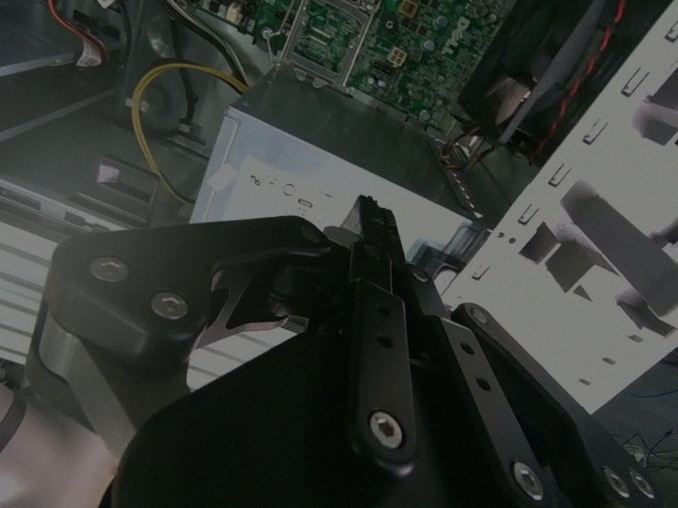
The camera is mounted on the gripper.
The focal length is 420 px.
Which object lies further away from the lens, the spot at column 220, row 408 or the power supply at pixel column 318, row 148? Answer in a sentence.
Comparing the power supply at pixel column 318, row 148 and the spot at column 220, row 408, the more distant object is the power supply at pixel column 318, row 148.
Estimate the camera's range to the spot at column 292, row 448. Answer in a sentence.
Judging by eye, the spot at column 292, row 448 is 62 mm from the camera.
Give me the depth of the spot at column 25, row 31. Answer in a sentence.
Along the camera's viewing axis, the spot at column 25, row 31 is 248 mm out.
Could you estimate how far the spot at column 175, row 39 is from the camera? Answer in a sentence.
The depth of the spot at column 175, row 39 is 312 mm.
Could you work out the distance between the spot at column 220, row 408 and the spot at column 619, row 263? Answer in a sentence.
A string stretched from the spot at column 220, row 408 to the spot at column 619, row 263 would measure 345 mm.
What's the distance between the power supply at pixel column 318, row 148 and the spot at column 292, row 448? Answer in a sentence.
From the power supply at pixel column 318, row 148 to the spot at column 292, row 448 it is 158 mm.
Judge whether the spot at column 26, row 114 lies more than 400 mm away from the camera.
no
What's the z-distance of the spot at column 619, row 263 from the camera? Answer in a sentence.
The camera is separated from the spot at column 619, row 263 by 317 mm.
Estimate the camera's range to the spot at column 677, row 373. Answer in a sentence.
The distance between the lens and the spot at column 677, row 373 is 1658 mm.
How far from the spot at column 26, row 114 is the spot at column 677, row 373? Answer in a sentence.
From the spot at column 677, row 373 to the spot at column 26, row 114 it is 2167 mm.
